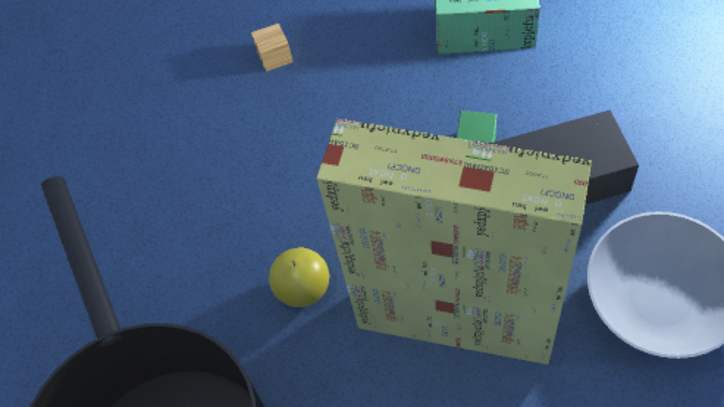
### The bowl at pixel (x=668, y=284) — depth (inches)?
35.0

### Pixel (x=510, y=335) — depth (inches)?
32.4

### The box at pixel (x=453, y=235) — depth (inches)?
26.7

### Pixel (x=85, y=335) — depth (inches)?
36.8

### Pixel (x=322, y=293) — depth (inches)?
35.5

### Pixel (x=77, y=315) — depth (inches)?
37.4

